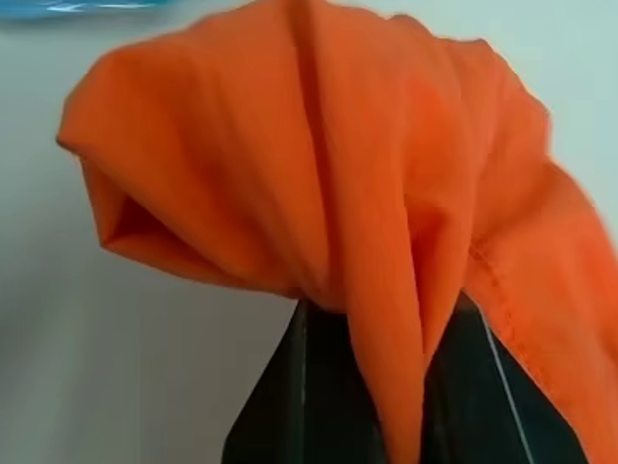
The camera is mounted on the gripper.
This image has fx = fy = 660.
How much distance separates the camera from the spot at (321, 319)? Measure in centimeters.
6.6

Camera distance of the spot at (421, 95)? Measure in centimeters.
7.5

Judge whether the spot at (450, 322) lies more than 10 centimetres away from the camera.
No

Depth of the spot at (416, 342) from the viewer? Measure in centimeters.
6.2

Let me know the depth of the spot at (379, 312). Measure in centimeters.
6.2

